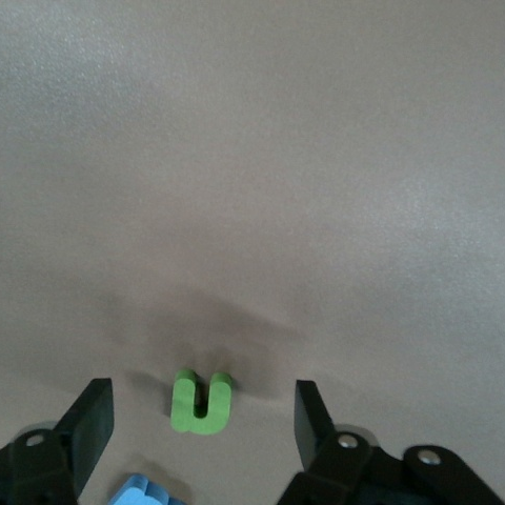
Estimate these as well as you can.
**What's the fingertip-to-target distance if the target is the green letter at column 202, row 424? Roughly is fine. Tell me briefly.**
5 millimeters in a straight line.

